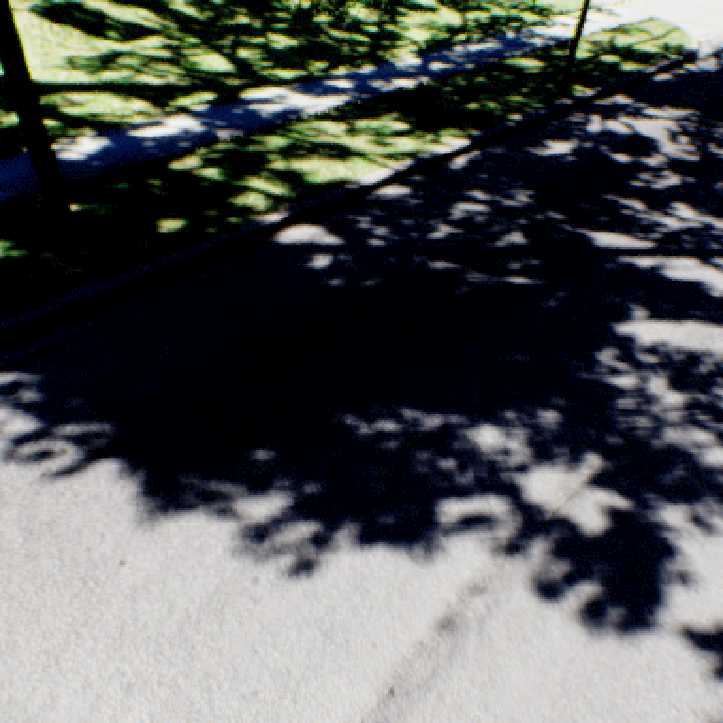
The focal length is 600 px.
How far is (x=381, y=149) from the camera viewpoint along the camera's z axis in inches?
343

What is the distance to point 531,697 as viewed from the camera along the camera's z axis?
11.0ft

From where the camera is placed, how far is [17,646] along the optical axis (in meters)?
3.42

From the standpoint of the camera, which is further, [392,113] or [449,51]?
[449,51]

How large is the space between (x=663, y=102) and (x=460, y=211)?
6.48 m

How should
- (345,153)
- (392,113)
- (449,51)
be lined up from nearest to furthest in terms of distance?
(345,153)
(392,113)
(449,51)

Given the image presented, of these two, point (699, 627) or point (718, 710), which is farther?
point (699, 627)

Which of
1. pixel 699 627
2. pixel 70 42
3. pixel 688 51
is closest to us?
pixel 699 627

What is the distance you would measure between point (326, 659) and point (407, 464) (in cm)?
161

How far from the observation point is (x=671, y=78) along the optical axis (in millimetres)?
12715

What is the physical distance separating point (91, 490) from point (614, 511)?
12.5ft

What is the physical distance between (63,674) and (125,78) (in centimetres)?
958

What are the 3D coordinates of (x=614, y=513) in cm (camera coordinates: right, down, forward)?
(189, 114, 439)

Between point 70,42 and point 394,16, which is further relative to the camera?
point 394,16

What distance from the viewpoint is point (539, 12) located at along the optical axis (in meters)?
16.0

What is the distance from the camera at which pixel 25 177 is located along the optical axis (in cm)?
738

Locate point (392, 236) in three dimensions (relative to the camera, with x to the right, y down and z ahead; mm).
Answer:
(373, -1448, 7193)

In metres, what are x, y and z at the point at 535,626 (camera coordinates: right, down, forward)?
(1.11, 1.68, 3.70)

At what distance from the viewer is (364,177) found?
8020 mm

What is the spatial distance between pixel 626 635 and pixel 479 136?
7621mm

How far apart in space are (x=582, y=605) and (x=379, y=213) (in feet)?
17.1

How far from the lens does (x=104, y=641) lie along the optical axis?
3470mm

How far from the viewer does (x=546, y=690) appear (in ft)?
11.2
